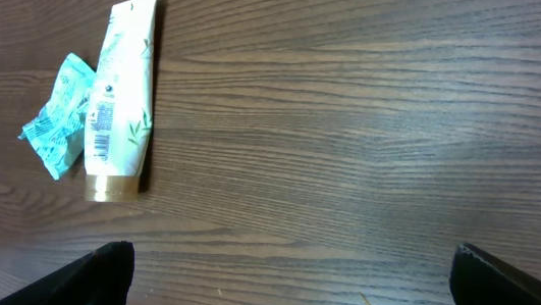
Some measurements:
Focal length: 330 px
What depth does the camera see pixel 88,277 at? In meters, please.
0.080
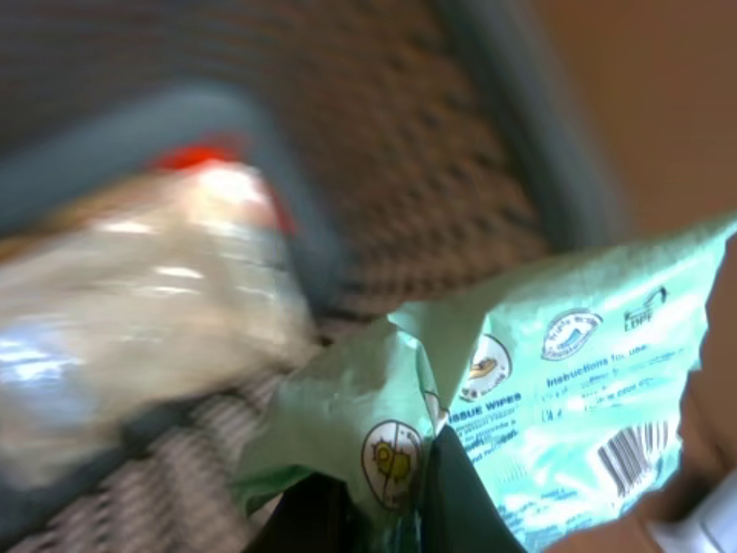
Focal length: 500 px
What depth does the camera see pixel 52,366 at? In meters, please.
0.336
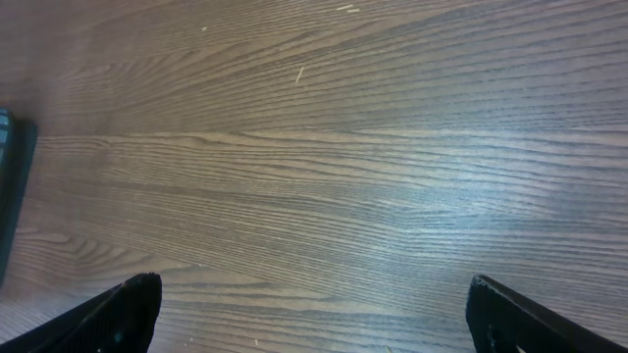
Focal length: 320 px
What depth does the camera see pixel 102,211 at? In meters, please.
0.469
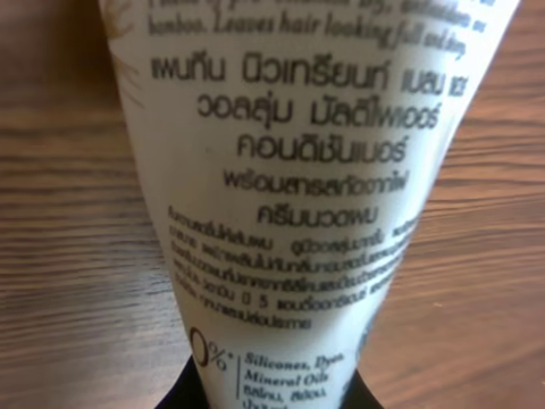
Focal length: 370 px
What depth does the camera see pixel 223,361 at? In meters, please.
0.066
